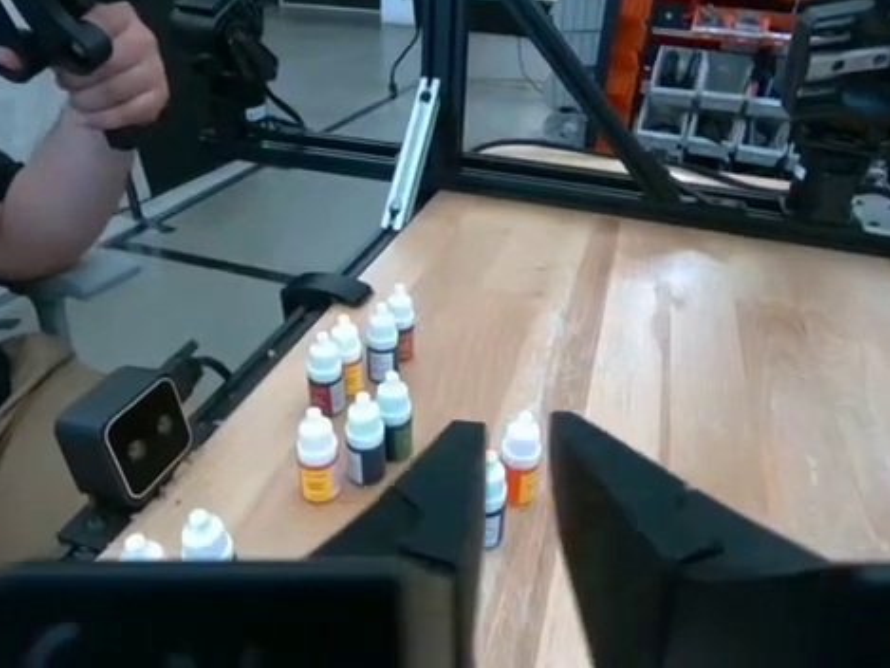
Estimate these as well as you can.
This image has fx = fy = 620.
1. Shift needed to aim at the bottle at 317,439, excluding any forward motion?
That's 2.9 inches to the left and 3.3 inches down.
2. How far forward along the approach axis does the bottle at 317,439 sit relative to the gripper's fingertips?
The bottle at 317,439 is 5.5 inches ahead.
